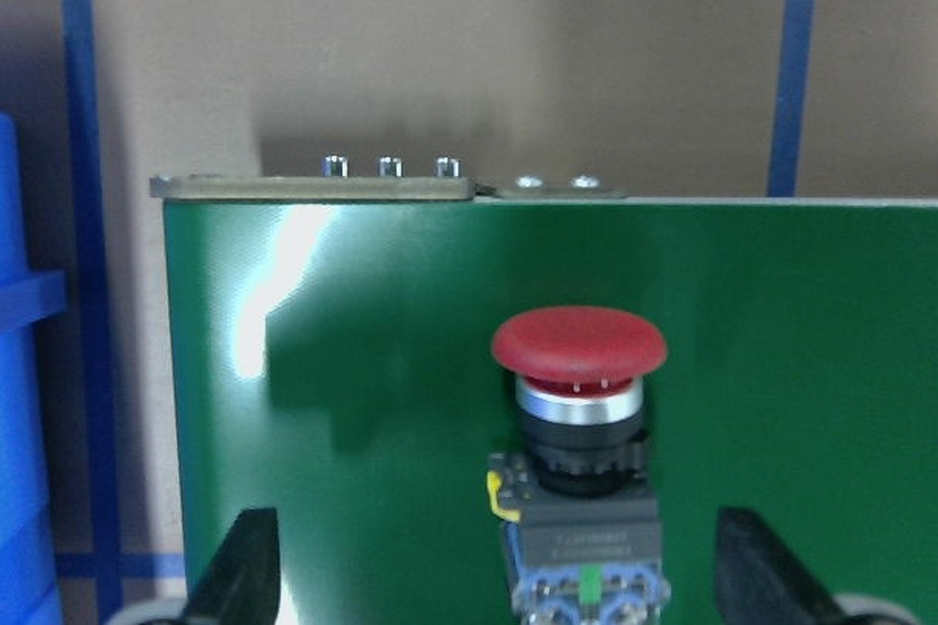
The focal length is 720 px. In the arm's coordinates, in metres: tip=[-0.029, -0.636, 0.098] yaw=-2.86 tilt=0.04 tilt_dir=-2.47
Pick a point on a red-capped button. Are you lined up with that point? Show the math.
Red-capped button: pixel (559, 343)
Where the gripper would land: (494, 480)
Gap right in the image: about 0.017 m
Gap up in the image: about 0.036 m
Image right, in the arm's axes = (cos(yaw), sin(yaw)) = (cos(-2.86), sin(-2.86)) = (-0.961, -0.278)
Image up, in the arm's axes = (-sin(yaw), cos(yaw)) = (0.278, -0.961)
Move = gap right * image right + gap up * image up = 0.017 * (-0.961, -0.278) + 0.036 * (0.278, -0.961) = (-0.006, -0.039) m
New position = tip + move = (-0.029, -0.636) + (-0.006, -0.039) = (-0.035, -0.675) m
Distance to move = sqrt((-0.006)^2 + (-0.039)^2) = 0.039 m
Lined up (within 0.02 m)? 0.039 >= 0.02, so no
